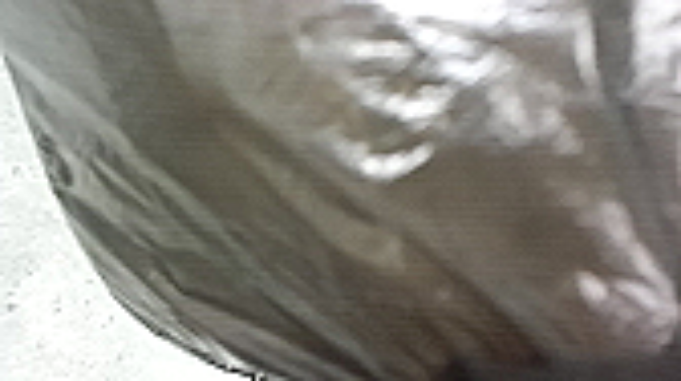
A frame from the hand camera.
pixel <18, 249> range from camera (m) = 0.511
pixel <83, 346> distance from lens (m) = 0.545
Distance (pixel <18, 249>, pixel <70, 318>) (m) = 0.121
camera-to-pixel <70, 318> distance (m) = 0.535
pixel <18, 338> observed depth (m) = 0.533
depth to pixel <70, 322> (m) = 0.538
